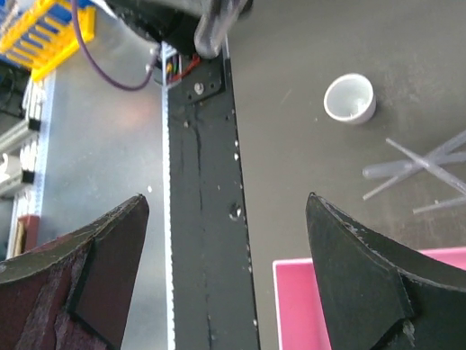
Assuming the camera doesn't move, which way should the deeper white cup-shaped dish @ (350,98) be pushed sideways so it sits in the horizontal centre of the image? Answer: left
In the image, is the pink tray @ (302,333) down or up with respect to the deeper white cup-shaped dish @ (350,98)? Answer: down
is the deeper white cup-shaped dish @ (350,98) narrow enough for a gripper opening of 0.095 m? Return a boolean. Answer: true
